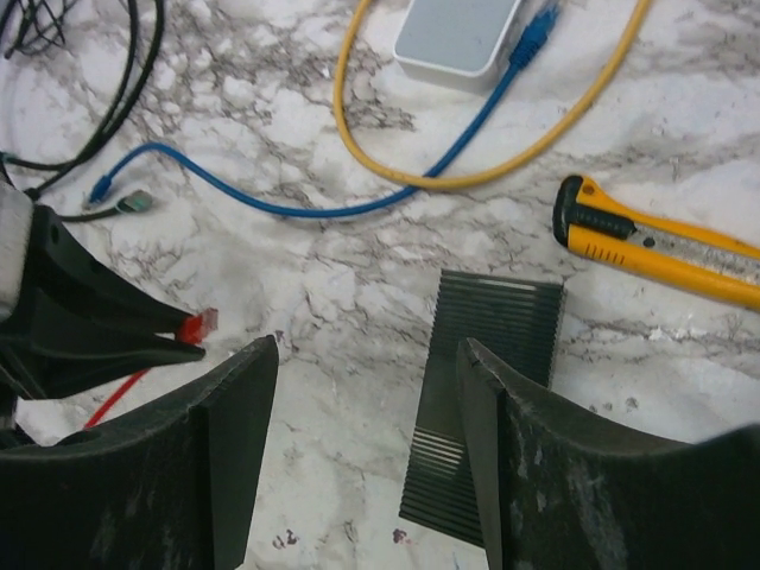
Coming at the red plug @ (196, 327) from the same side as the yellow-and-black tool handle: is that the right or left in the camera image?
right
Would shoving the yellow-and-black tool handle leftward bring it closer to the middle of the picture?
yes
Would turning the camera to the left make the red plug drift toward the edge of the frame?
no
